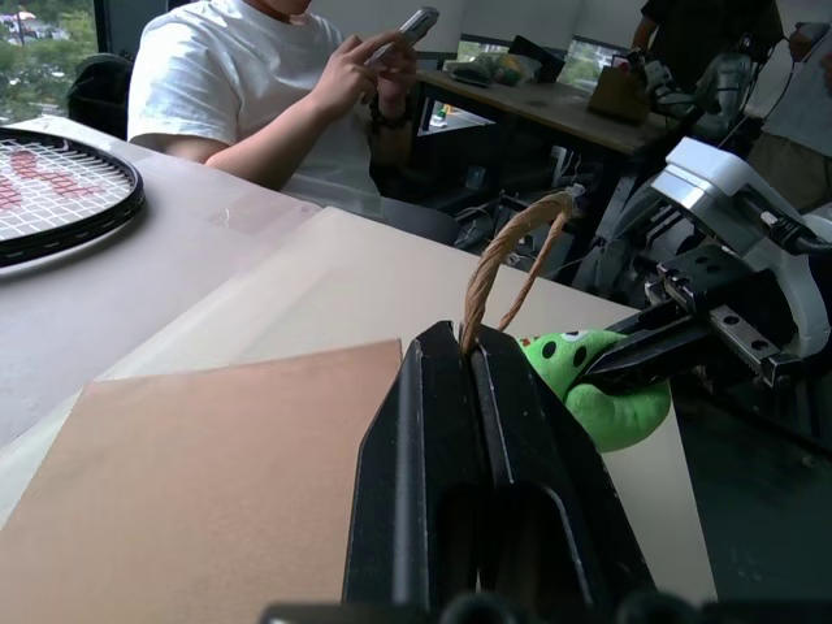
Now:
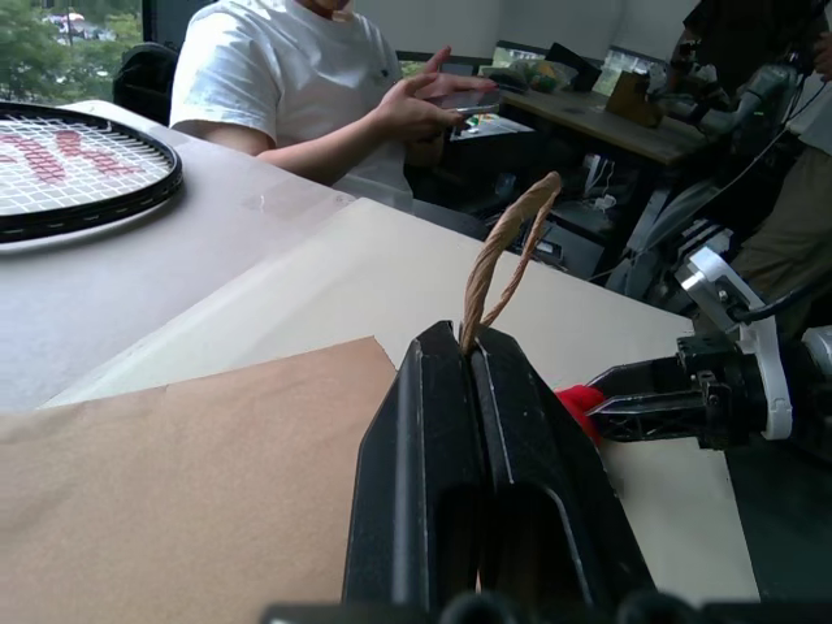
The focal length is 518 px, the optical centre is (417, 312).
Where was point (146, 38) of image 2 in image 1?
[100, 41]
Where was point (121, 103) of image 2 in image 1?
[77, 117]
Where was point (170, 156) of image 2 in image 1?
[131, 174]
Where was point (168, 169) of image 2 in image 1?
[129, 188]
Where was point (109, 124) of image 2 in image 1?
[66, 142]
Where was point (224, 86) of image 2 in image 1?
[180, 97]
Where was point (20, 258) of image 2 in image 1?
out of view
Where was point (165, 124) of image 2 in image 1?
[123, 138]
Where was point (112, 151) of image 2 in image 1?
[70, 171]
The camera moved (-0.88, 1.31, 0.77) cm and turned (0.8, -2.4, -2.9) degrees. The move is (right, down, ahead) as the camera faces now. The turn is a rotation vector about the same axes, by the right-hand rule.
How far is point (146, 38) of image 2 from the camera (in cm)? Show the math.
Same point in image 1: (100, 41)
Lens distortion: small
With the camera's turn undone = (100, 41) rotated by (-0.8, 2.4, 2.9) degrees = (145, 42)
Shift in y = 42 - 38 = 4 px, too small to triangulate
Depth by eye ≈ 113.2 cm
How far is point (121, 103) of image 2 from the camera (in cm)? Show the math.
Same point in image 1: (77, 117)
Lens distortion: small
With the camera's turn undone = (77, 117) rotated by (-0.8, 2.4, 2.9) degrees = (119, 114)
Shift in y = 114 - 103 = 11 px
Pixels from centre = 114 - 312 = -198 px
Depth = (focal length × move down - pixels from centre × move ahead) / shift = (518 × 1.31 - (-198) × 0.77) / 11 = (678.58 - (-152.46)) / 11 = 831.04 / 11 = 75.5 cm
